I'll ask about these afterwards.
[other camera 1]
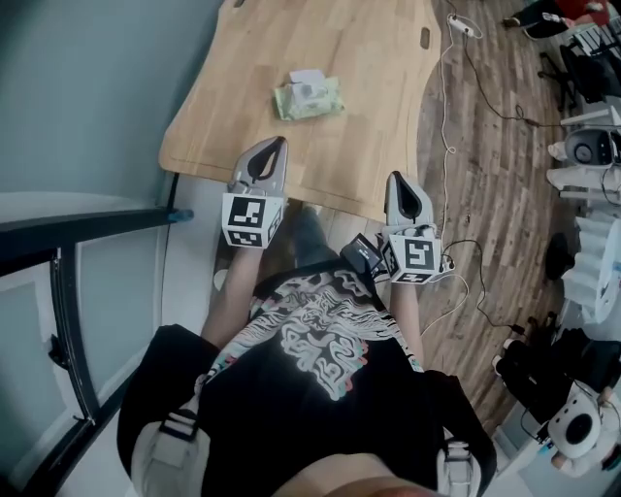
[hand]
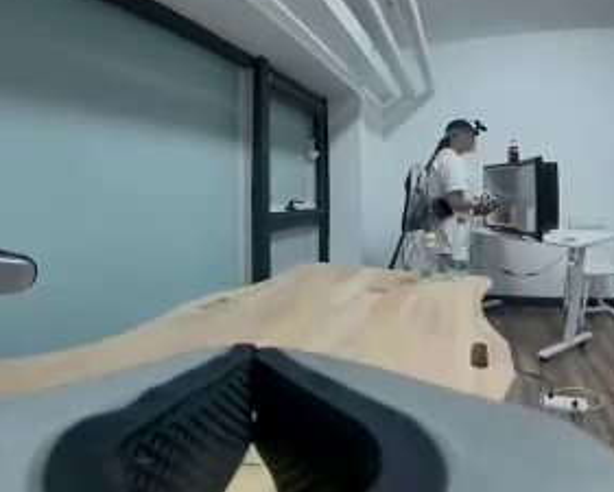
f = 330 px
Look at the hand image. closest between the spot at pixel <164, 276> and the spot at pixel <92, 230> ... the spot at pixel <92, 230>
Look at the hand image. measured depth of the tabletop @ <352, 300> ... 996mm
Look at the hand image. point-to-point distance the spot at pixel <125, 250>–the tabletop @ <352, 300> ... 781mm
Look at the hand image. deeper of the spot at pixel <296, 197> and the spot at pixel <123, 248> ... the spot at pixel <296, 197>
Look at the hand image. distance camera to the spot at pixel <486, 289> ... 1073mm
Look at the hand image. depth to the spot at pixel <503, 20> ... 2538mm
